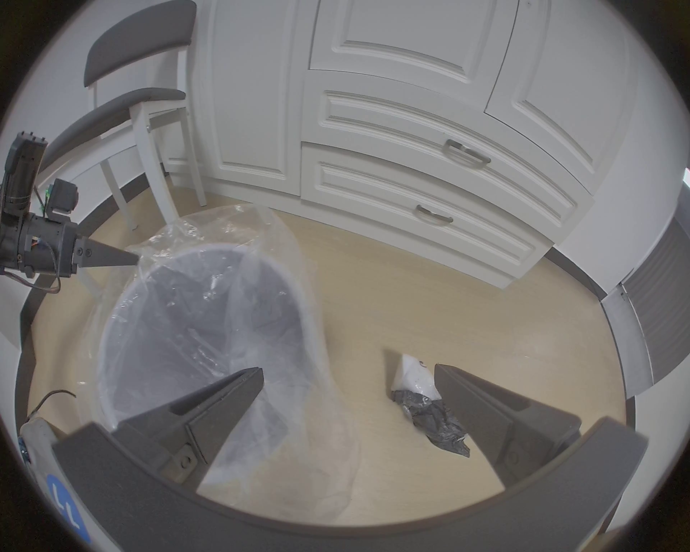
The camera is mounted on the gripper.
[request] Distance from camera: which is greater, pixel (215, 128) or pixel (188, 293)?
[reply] pixel (215, 128)
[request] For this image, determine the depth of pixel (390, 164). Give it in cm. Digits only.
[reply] 40.6
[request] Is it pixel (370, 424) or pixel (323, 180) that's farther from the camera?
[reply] pixel (323, 180)
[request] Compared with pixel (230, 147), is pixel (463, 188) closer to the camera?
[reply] yes
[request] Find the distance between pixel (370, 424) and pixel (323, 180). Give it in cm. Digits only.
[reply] 59.7
